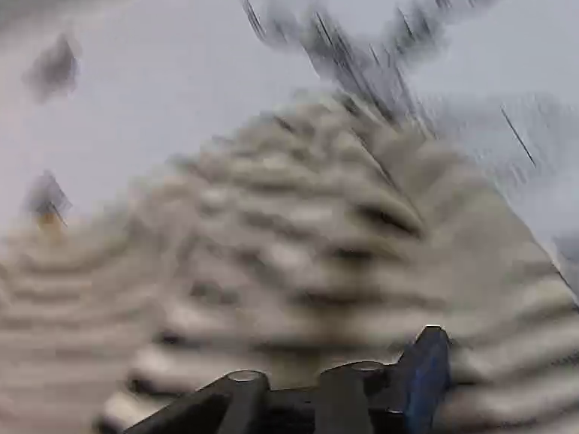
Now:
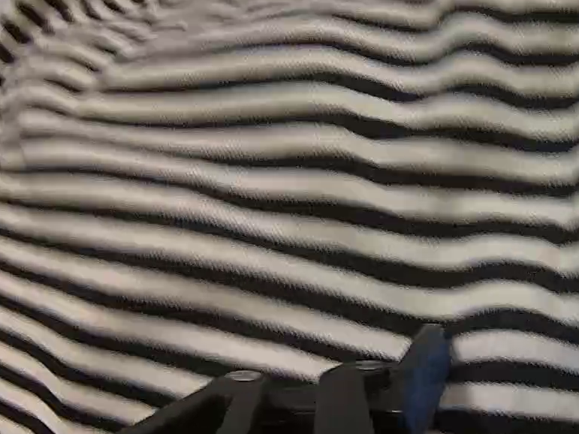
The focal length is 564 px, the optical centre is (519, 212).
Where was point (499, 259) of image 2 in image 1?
out of view
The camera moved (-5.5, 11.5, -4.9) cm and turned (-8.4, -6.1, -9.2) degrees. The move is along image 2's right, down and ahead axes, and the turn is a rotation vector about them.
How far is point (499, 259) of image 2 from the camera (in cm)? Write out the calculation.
Same point in image 1: out of view, so can't triangulate
Depth ~ 15.4 cm
